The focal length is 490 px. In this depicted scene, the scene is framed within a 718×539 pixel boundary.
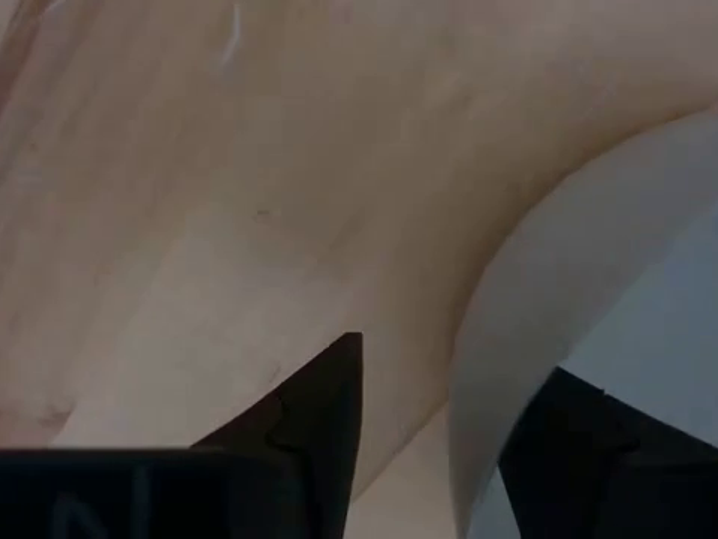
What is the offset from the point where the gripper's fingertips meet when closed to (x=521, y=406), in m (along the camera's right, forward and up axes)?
(0.012, -0.031, -0.002)

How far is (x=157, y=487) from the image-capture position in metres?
0.035

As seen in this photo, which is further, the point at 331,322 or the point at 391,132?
the point at 331,322

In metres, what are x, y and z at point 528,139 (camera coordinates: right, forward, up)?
(0.042, 0.119, 0.032)

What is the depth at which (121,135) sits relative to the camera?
0.351 ft

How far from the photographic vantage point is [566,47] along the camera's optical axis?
110mm

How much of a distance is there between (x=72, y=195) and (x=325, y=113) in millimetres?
60

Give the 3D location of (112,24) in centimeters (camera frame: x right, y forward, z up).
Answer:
(-4.9, 9.8, 4.8)

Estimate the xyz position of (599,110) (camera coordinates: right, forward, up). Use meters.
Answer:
(0.060, 0.118, 0.040)

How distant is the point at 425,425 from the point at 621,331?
0.219 ft

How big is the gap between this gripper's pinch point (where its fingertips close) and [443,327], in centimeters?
3.4

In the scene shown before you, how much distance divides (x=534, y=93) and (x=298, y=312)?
0.081 m

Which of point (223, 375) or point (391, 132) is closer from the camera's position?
point (391, 132)

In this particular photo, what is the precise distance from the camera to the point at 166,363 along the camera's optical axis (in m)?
0.134

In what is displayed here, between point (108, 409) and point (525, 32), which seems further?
point (108, 409)

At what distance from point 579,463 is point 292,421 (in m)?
0.038

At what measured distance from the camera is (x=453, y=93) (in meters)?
0.112

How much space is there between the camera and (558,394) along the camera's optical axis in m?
0.072

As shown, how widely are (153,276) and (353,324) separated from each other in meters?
0.053

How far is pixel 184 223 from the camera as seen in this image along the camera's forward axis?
4.62 inches

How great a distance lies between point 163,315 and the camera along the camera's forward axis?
0.127 metres

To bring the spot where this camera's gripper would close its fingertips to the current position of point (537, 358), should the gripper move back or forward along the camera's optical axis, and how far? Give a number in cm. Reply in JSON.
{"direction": "back", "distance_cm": 3.2}

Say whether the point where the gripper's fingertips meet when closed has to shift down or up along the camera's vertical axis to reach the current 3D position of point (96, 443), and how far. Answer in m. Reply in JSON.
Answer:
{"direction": "down", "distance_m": 0.030}

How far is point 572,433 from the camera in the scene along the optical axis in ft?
0.207
